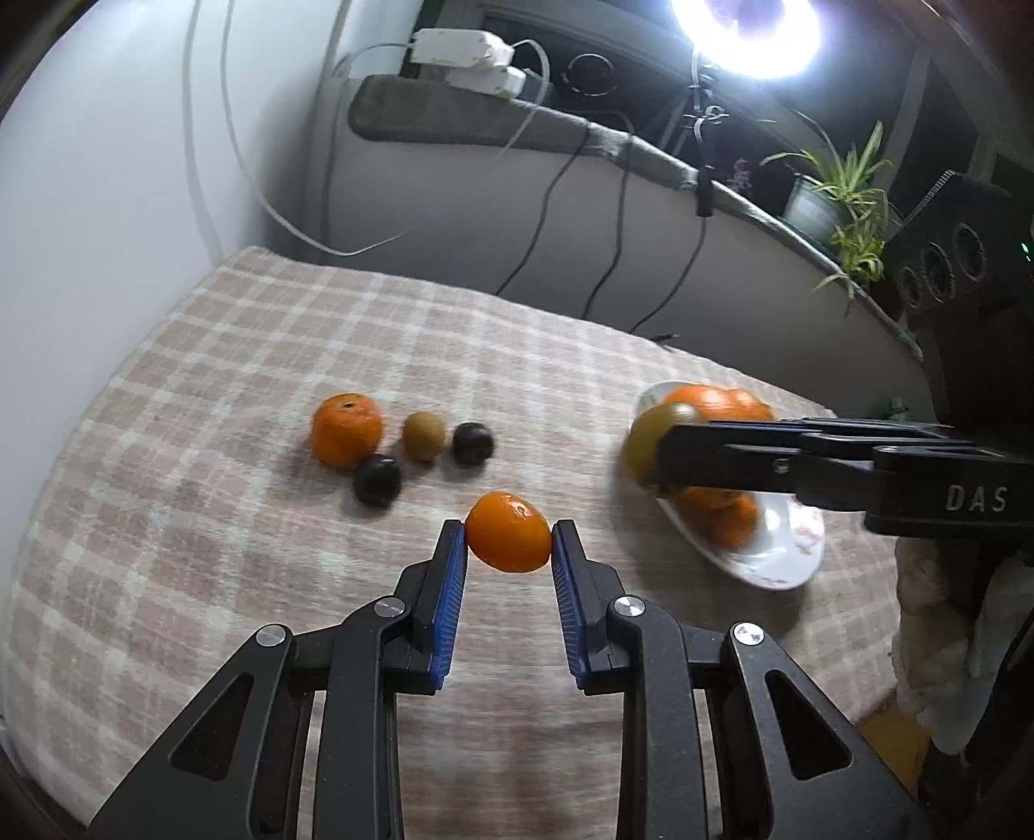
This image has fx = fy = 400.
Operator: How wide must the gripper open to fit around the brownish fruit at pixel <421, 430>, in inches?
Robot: 0.9 in
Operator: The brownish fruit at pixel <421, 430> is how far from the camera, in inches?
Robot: 8.0 in
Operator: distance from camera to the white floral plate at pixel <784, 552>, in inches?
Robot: 8.4 in
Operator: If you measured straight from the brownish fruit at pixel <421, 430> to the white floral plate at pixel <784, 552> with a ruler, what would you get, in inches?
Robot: 9.7 in
